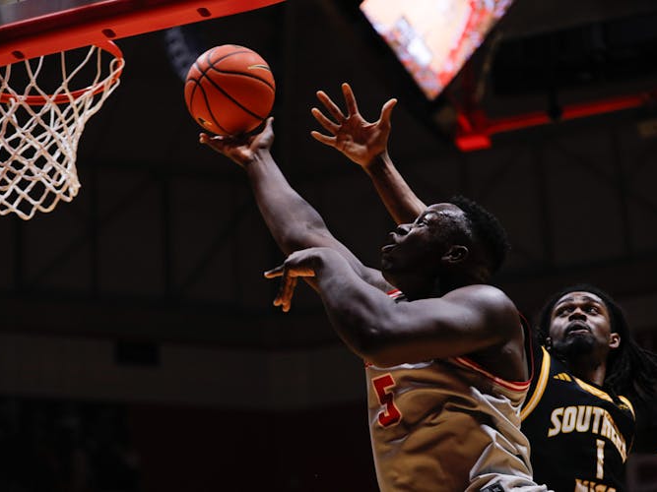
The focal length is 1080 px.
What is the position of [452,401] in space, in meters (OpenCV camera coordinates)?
(0.33, 0.42, 2.89)

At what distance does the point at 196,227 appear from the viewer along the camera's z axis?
44.0 ft

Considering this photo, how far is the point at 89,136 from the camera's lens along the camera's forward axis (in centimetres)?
1282

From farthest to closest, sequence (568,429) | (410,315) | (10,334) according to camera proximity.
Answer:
(10,334) > (568,429) > (410,315)

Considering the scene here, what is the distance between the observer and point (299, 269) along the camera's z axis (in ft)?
9.51

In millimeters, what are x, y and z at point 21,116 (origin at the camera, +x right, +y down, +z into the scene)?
(-2277, -960, 7947)

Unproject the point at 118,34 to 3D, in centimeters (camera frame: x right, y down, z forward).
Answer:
(-78, -78, 397)

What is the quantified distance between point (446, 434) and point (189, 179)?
10.9 metres

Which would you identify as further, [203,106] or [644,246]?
[644,246]

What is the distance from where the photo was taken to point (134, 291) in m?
12.9

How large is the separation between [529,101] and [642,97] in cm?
503

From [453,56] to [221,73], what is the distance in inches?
131

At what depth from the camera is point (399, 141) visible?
43.5 feet

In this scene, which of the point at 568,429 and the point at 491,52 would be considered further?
the point at 491,52

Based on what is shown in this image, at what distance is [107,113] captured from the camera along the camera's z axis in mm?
12754

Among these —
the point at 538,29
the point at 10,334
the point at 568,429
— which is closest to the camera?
the point at 568,429

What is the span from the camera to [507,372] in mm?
2952

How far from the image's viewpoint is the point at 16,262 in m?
12.5

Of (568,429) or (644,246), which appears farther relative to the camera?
(644,246)

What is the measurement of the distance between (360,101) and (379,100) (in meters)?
0.24

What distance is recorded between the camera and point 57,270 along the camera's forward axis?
12656 millimetres

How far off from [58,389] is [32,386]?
283 mm

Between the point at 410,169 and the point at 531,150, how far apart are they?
1.49 metres
